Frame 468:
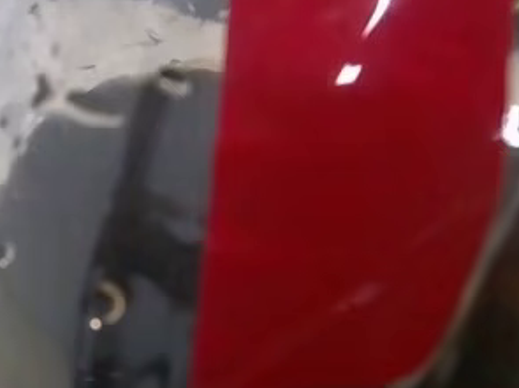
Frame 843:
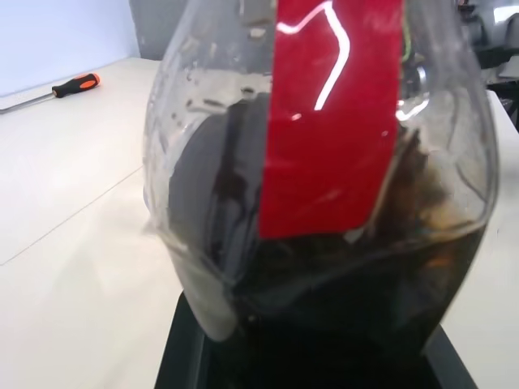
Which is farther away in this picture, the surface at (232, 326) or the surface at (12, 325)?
the surface at (12, 325)

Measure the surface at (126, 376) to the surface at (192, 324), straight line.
13.1 centimeters

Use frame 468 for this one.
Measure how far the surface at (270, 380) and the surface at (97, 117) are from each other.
5.3 centimeters

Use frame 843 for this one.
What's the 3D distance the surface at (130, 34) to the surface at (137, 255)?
75.9 centimeters

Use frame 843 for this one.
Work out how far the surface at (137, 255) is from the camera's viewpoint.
23.9 centimeters

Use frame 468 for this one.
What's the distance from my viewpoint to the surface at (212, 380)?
9.2 centimeters

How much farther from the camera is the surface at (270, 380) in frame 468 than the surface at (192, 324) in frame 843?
2.7 centimeters

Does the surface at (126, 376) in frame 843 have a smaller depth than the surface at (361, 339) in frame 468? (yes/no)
no

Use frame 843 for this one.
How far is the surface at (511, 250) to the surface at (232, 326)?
25.8 centimeters

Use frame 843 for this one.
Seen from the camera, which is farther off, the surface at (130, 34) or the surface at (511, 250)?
the surface at (130, 34)

